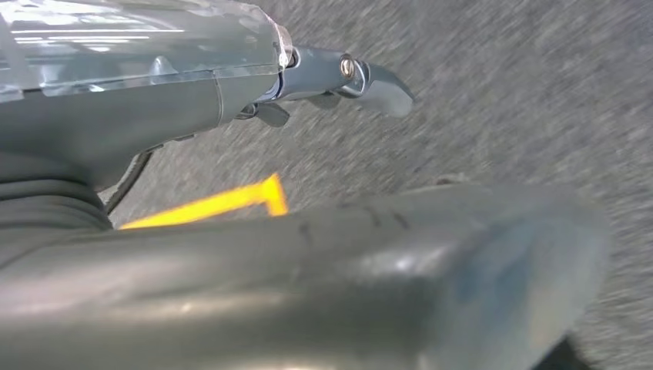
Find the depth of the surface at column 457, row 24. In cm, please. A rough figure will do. It's roughly 51 cm from the lens.
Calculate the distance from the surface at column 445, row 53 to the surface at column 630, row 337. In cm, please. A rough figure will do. Looks like 53 cm.
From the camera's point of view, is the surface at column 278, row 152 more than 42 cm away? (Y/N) Y
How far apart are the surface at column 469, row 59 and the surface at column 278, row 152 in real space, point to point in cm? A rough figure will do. approx 39 cm
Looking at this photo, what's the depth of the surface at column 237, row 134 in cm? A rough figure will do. 73 cm or so.
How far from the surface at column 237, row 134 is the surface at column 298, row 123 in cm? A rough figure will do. My estimate is 16 cm.
